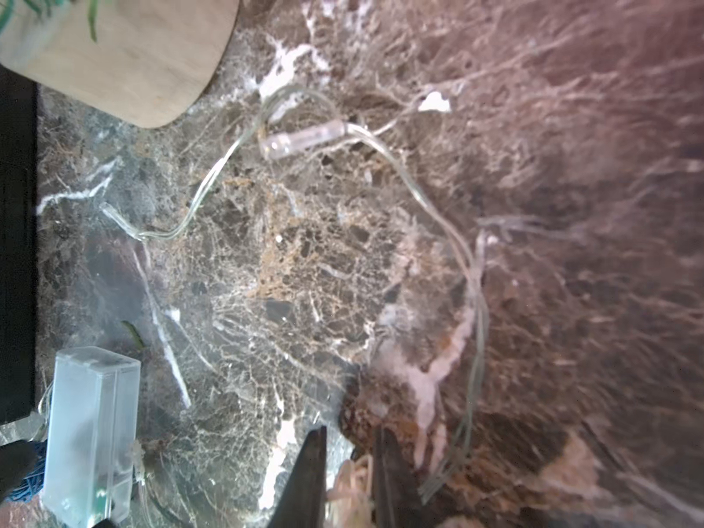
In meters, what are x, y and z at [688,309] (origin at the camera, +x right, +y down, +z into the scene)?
(0.074, 0.009, 0.066)

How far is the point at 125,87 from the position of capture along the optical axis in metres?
0.125

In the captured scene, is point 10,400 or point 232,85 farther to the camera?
point 10,400

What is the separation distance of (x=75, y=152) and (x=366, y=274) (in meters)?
0.218

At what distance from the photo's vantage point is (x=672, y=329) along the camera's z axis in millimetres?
67

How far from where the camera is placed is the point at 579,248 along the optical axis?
0.074 m

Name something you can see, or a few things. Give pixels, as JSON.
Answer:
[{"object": "string light", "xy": [480, 319]}]

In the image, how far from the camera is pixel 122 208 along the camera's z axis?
165mm

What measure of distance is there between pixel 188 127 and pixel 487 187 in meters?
0.136

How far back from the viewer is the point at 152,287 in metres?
0.152

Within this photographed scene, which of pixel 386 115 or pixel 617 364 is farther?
pixel 386 115

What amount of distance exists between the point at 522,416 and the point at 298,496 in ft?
0.197

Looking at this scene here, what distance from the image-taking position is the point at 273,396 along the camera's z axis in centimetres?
11.6

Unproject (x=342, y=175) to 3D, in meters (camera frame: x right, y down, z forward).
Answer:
(-0.004, -0.029, 0.104)

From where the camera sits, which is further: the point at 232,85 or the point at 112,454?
the point at 112,454

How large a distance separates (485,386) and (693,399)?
41 mm

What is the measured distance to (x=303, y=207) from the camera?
11.1 centimetres

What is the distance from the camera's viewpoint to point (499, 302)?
3.22 inches
